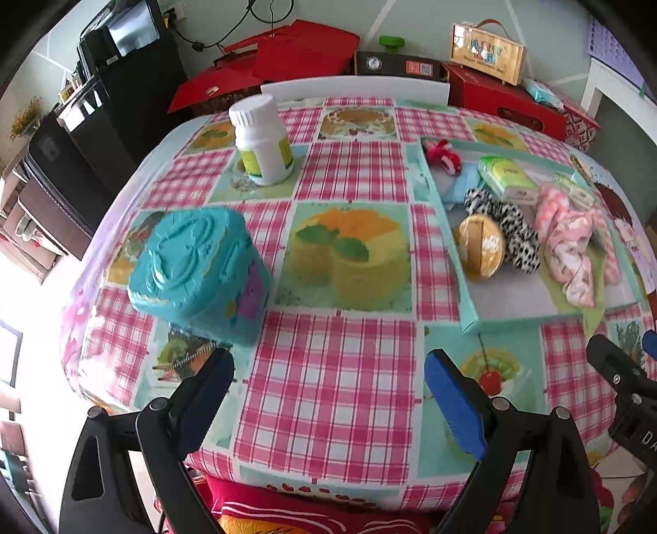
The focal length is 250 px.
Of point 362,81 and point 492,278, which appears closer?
point 492,278

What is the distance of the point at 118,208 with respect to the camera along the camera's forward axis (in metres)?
0.31

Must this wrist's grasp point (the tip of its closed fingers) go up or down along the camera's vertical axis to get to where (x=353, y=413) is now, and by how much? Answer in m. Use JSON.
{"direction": "down", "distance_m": 0.054}

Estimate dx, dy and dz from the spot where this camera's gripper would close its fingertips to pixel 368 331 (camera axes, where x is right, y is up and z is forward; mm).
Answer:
(31, -2, 54)

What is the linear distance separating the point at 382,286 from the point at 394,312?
2.5cm

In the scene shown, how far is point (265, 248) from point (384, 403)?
0.556 feet

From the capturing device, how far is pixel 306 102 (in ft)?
1.24

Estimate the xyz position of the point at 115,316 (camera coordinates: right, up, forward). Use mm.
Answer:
(-246, -40, 213)

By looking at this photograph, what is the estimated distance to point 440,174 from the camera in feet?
0.82

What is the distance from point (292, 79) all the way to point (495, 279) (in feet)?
1.74

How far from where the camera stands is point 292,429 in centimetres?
15.1

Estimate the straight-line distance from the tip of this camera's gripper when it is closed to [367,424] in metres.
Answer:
0.07

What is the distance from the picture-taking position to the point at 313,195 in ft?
0.85

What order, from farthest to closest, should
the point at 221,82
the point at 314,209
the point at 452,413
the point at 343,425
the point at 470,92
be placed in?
the point at 221,82 > the point at 470,92 > the point at 314,209 > the point at 343,425 > the point at 452,413

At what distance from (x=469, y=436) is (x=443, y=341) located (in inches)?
4.54

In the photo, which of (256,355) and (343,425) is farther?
(256,355)

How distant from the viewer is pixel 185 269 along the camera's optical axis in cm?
12.4

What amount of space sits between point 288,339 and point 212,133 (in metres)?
0.41

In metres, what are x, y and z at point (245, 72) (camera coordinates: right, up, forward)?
(-0.200, 0.513, 0.432)

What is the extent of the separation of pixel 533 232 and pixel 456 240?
0.08 metres

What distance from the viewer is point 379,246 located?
217 millimetres

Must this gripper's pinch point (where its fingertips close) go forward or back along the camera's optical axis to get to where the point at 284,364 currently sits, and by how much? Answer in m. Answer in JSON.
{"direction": "forward", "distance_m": 0.048}

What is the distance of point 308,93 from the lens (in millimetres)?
423

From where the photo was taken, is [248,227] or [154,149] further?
[154,149]

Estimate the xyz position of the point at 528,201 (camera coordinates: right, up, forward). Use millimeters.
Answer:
(194, 78, 176)

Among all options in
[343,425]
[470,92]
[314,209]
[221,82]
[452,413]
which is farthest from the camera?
[221,82]

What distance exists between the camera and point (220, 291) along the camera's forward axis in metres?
0.13
